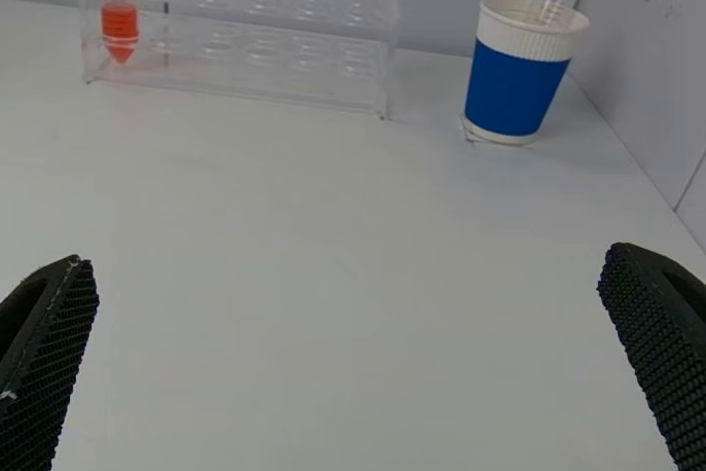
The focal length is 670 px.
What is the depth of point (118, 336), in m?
0.302
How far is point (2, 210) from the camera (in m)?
0.369
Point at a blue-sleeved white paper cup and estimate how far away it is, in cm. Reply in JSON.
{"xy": [522, 49], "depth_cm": 45.5}
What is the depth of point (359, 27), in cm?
64.1
